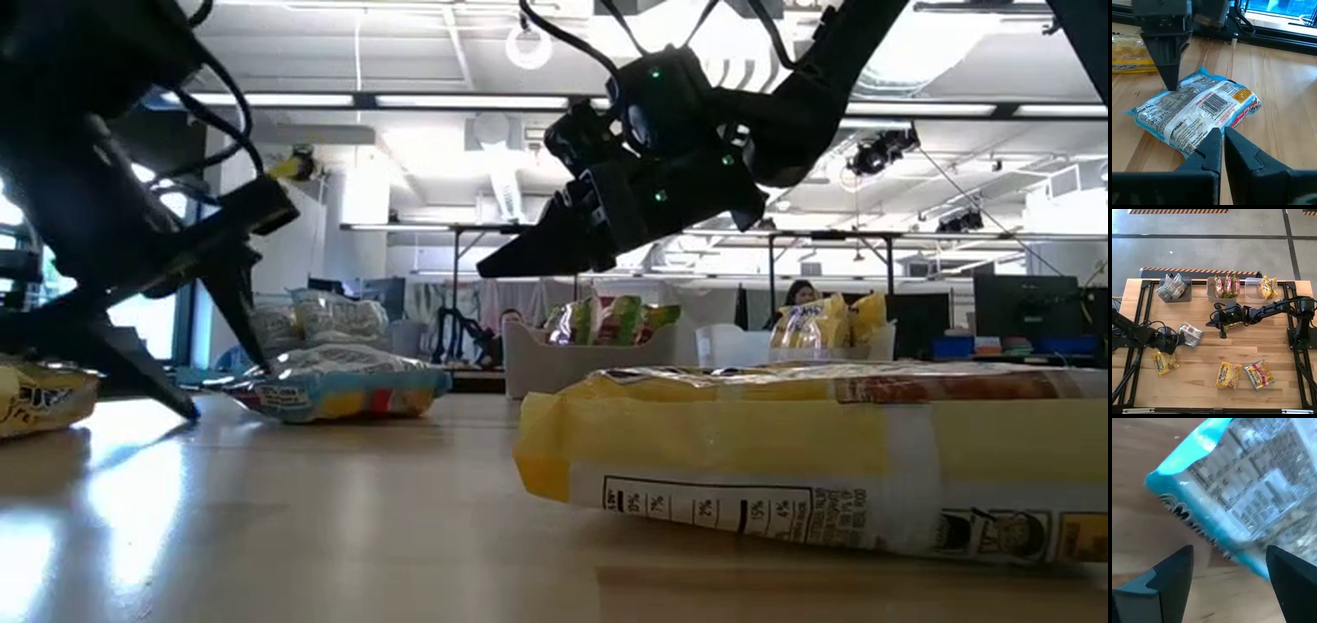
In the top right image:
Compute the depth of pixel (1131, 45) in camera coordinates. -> 30.4 cm.
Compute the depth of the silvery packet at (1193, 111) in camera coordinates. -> 20.6 cm.
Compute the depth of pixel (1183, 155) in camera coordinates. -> 19.2 cm.
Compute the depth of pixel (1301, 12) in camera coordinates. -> 297.9 cm.
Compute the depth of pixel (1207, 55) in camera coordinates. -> 38.2 cm.
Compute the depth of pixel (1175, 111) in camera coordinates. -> 20.8 cm.
